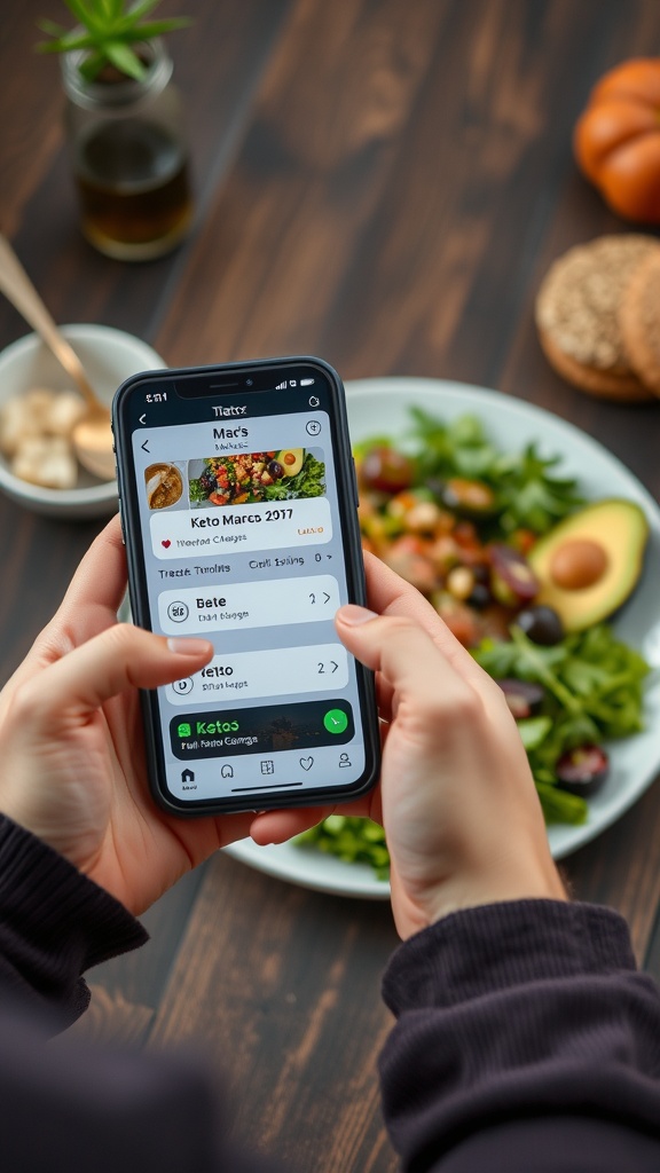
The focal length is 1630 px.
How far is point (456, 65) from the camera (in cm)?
85.9
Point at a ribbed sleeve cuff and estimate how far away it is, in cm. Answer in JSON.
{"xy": [505, 951], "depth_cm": 48.2}
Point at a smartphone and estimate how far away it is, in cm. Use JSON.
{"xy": [246, 582], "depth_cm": 55.2}
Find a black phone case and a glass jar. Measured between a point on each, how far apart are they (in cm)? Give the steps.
Black phone case: at (144, 608), depth ≈ 55.3 cm
Glass jar: at (128, 157), depth ≈ 77.8 cm
Offset in the image plane ≈ 21.5 cm
Depth offset = 77.8 − 55.3 = 22.5 cm
Distance = √(offset in the image plane² + depth offset²) = √(21.5² + 22.5²) = 31.1 cm
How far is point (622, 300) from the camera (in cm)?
78.9
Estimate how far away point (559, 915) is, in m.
0.486
